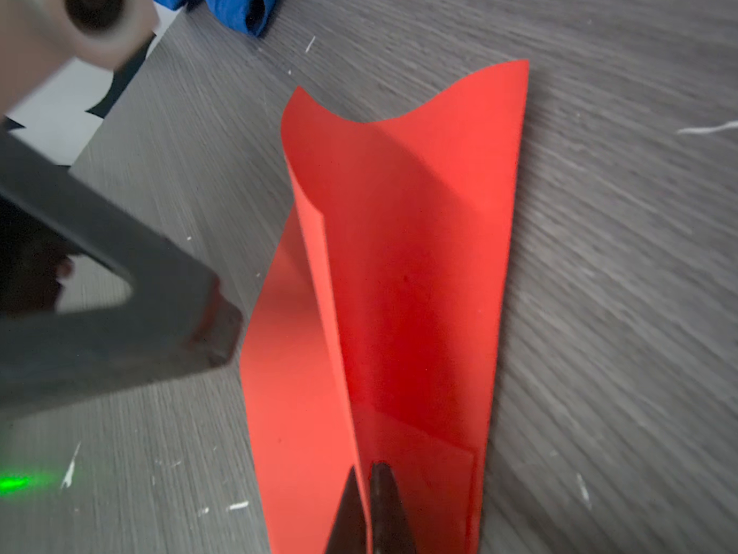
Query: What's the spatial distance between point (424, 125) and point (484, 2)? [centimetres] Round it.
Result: Around 6 cm
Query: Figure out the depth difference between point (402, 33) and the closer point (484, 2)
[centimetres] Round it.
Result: Around 2 cm
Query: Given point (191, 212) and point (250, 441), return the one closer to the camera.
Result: Point (250, 441)
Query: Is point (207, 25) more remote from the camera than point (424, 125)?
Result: Yes
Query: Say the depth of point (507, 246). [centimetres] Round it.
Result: Around 10 cm
